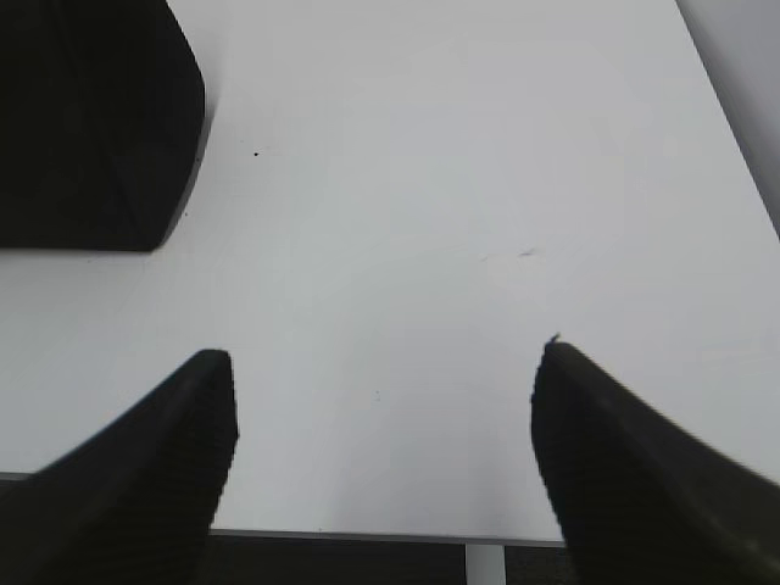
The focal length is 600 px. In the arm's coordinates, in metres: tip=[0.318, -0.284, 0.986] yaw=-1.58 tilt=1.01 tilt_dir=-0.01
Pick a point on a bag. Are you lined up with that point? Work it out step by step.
Bag: pixel (92, 121)
Where the gripper would land if it went straight down: (378, 562)
Offset right in the image ≈ -0.156 m
Offset up in the image ≈ 0.209 m
Image right, in the arm's axes = (cos(yaw), sin(yaw)) = (cos(-1.58), sin(-1.58)) = (-0.009, -1.000)
Image up, in the arm's axes = (-sin(yaw), cos(yaw)) = (1.000, -0.009)
Move = offset right * image right + offset up * image up = -0.156 * (-0.009, -1.000) + 0.209 * (1.000, -0.009) = (0.210, 0.154) m
Goal = tip + move = (0.318, -0.284) + (0.210, 0.154) = (0.528, -0.130) m
Distance to move = sqrt(0.210^2 + 0.154^2) = 0.260 m
Lined up (within 0.02 m)? 0.260 >= 0.02, so no
